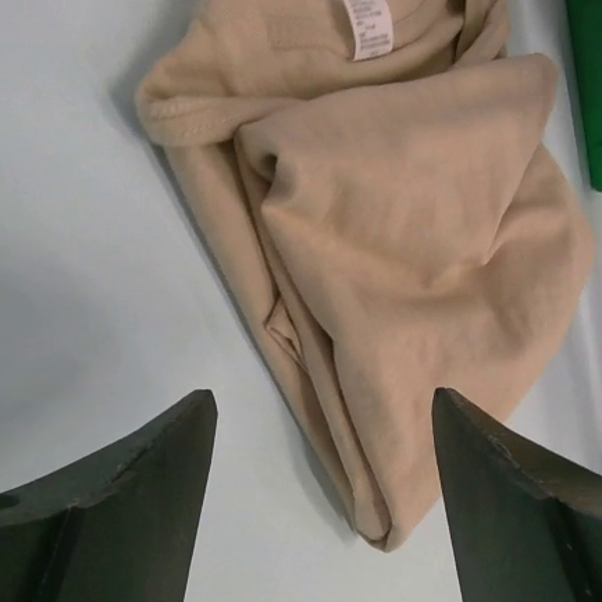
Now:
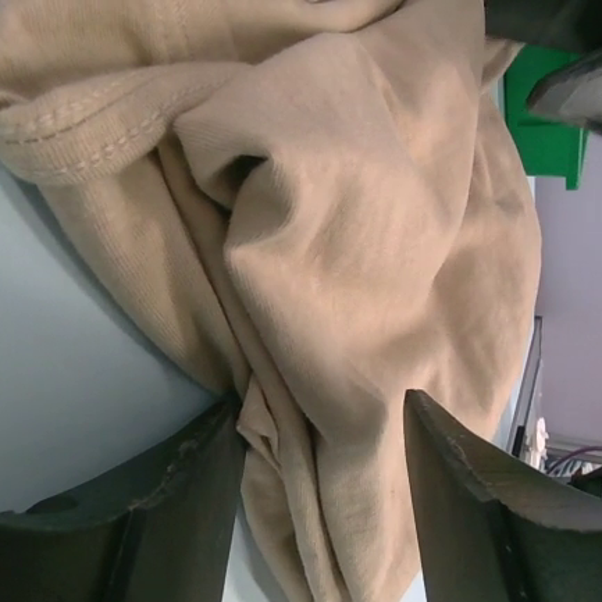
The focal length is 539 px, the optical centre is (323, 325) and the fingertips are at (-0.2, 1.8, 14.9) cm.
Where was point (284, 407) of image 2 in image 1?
[309, 318]
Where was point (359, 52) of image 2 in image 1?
[374, 103]
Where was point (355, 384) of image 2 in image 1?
[366, 313]
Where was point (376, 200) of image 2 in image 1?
[373, 195]
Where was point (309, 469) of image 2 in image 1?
[328, 367]
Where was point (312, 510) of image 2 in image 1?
[334, 400]
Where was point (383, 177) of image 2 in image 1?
[379, 180]
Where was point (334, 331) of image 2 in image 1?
[348, 275]
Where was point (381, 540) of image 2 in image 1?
[394, 432]
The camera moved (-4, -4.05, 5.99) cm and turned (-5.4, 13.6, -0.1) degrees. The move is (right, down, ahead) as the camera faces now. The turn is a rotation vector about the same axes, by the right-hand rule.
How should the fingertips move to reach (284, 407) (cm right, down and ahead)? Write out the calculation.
In image 1: (309, 318)
Lens distortion: small
Without the rotation = (309, 318) rotated by (5.4, -13.6, 0.1) degrees = (177, 265)
Shift in y = 265 - 407 = -142 px
Pixels from centre = 265 - 325 = -60 px
Depth = (focal length · move down - pixels from centre · move ahead) / shift = (539 · (-4.05) - (-60) · 5.99) / (-142) = (-2182.95 - (-359.4)) / (-142) = -1823.55 / (-142) = 12.8 cm
Right of the camera = (x - centre x) · depth / focal length = (284 - 323) · 12.8 / 539 = -0.9 cm
Down from the camera = (y - centre y) · depth / focal length = (407 - 325) · 12.8 / 539 = 1.9 cm
From the fingertips = (right, down, depth) - fingertips = (-0.9, 1.9, 12.8) - (-0.2, 1.8, 14.9) = (-0.7, 0.1, -2.1) cm
If I closed now, would that point be between the fingertips? maybe
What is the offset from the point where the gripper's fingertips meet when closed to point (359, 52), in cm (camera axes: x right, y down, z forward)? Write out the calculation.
In image 1: (374, 103)
Lens distortion: small
Without the rotation = (374, 103) rotated by (5.4, -13.6, 0.1) degrees = (245, 39)
Shift in x = 245 - 359 = -114 px
Pixels from centre = 245 - 323 = -78 px
Depth = (focal length · move right - pixels from centre · move ahead) / shift = (539 · (-4) - (-78) · 5.99) / (-114) = (-2156 - (-467.22)) / (-114) = -1688.78 / (-114) = 14.8 cm
Right of the camera = (x - centre x) · depth / focal length = (359 - 323) · 14.8 / 539 = 1.0 cm
Down from the camera = (y - centre y) · depth / focal length = (52 - 325) · 14.8 / 539 = -7.5 cm
From the fingertips = (right, down, depth) - fingertips = (1.0, -7.5, 14.8) - (-0.2, 1.8, 14.9) = (1.2, -9.3, -0.1) cm
If I closed now, would that point be between the fingertips? no
